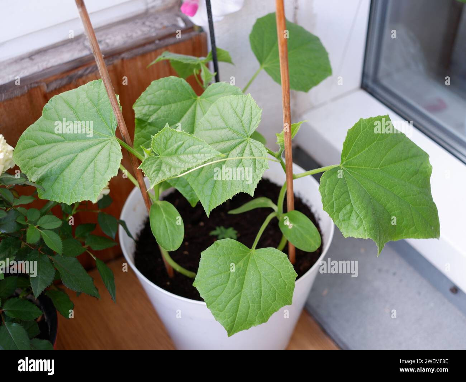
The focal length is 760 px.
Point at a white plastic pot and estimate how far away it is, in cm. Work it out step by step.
Location: (196, 313)
Edge pixels: (155, 307), (327, 249)
Size in the image = √((327 − 155)² + (307 − 249)²) = 182 px
True size ≈ 22.5 cm
Distance from the camera = focal length × true size ÷ size in the image = 760 × 22.5 ÷ 182 = 94.0 cm
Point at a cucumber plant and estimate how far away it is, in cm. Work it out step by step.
Location: (220, 164)
Edge pixels: (24, 134), (435, 209)
Size in the image = √((435 − 24)² + (209 − 134)²) = 418 px
True size ≈ 43.5 cm
Distance from the camera = focal length × true size ÷ size in the image = 760 × 43.5 ÷ 418 = 79.1 cm
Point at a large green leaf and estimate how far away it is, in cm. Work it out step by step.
Location: (380, 186)
Edge pixels: (352, 127), (404, 238)
Size in the image = √((404 − 352)² + (238 − 127)²) = 123 px
True size ≈ 12.7 cm
Distance from the camera = focal length × true size ÷ size in the image = 760 × 12.7 ÷ 123 = 78.5 cm
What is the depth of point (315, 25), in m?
1.07
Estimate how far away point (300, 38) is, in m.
0.95
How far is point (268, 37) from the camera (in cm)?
94.7
